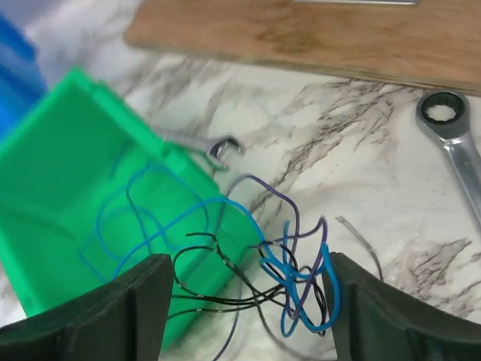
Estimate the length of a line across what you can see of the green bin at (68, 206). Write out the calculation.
Real size ~ 12.4 cm
Opposite edges: (20, 303), (177, 145)
Size in pixels = sqrt((177 - 20)**2 + (303 - 145)**2) = 223 px
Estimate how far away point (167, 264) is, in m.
0.14
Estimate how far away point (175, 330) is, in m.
0.22
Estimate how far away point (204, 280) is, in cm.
21.6
